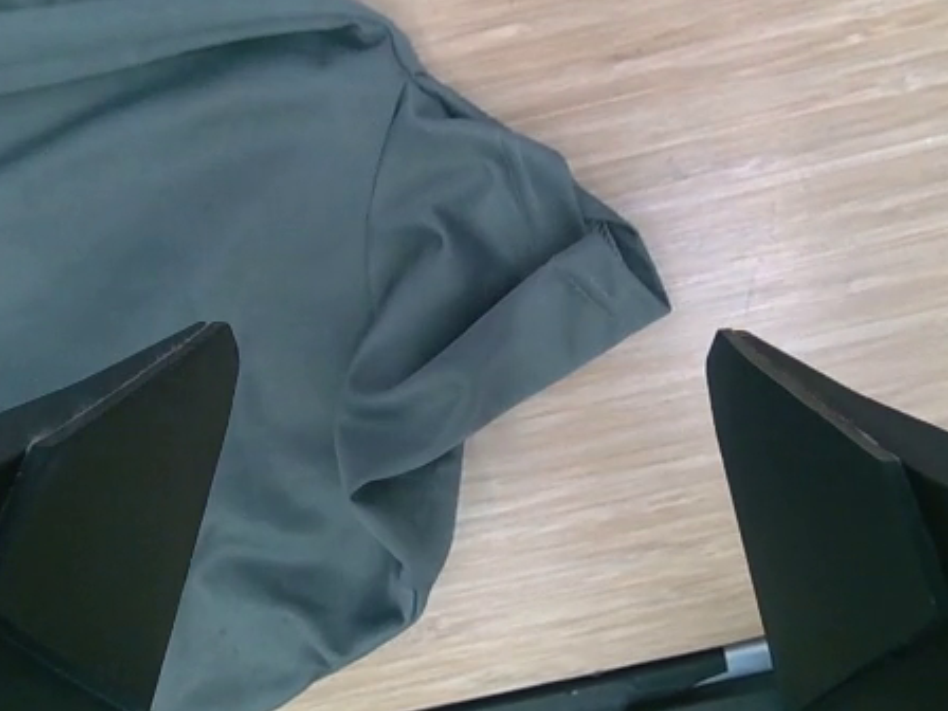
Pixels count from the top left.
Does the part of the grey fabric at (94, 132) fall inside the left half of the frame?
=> yes
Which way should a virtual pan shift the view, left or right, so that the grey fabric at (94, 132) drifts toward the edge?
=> right
